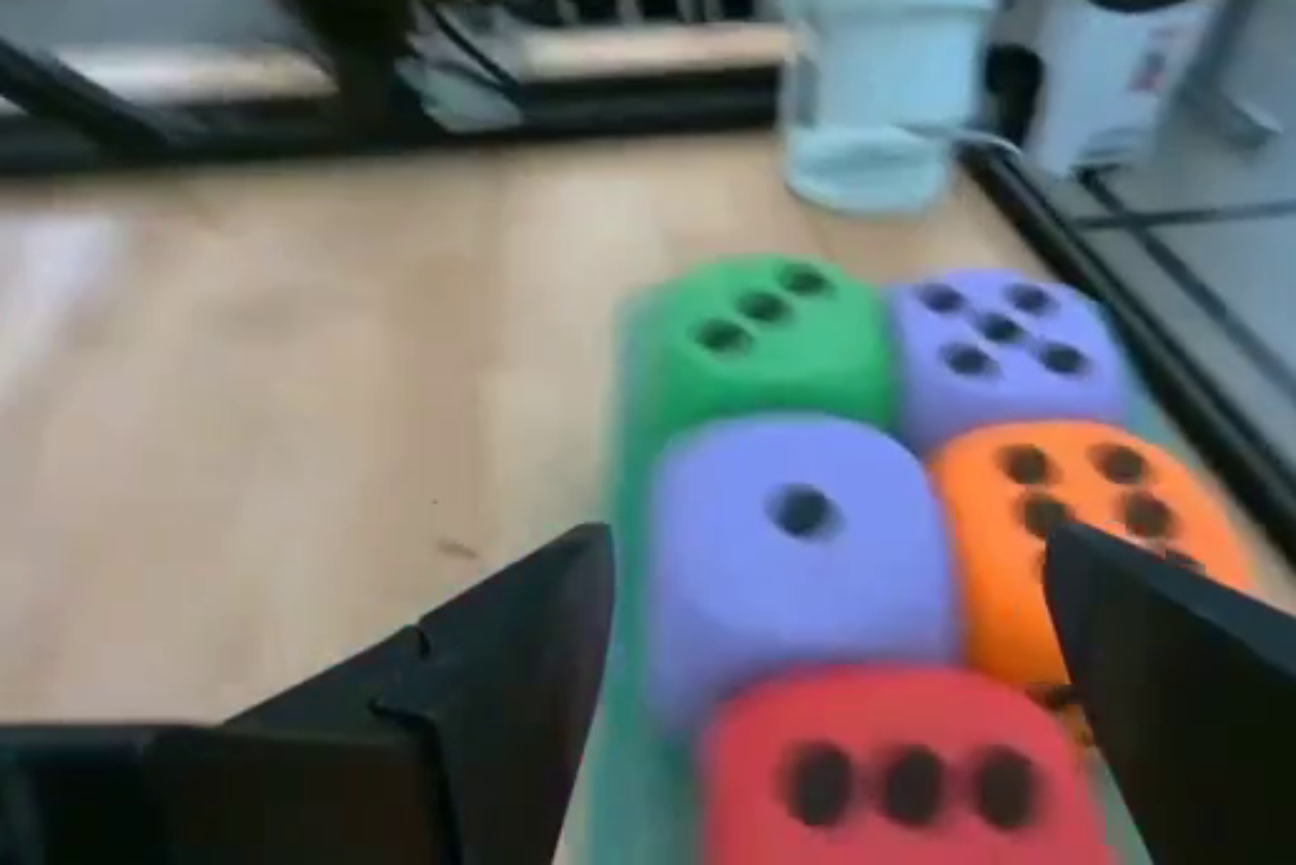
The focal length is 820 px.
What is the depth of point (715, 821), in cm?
16.3
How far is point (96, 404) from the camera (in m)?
0.350
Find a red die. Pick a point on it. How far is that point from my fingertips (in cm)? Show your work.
Where the fingertips would meet: pixel (825, 557), depth ≈ 10.9 cm
Red die: pixel (881, 765), depth ≈ 16.4 cm
Ahead = object depth − fingertip depth = 16.4 − 10.9 = 5.5 cm
Right of the fingertips ≈ 1.7 cm
Down from the fingertips ≈ 5.2 cm
Distance = √(ahead² + right² + down²) = √(5.5² + 1.7² + 5.2²) = 7.8 cm
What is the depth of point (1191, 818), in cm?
7.6
